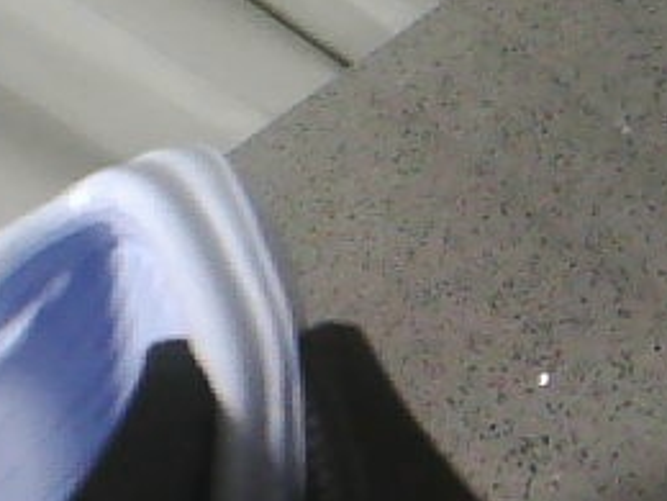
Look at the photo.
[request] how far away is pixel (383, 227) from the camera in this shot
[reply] 548 millimeters.
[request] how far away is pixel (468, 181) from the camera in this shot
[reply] 517 millimeters.
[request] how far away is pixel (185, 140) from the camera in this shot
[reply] 719 millimeters.
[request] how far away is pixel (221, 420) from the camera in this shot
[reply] 97 millimeters.
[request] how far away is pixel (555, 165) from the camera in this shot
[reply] 480 millimeters.
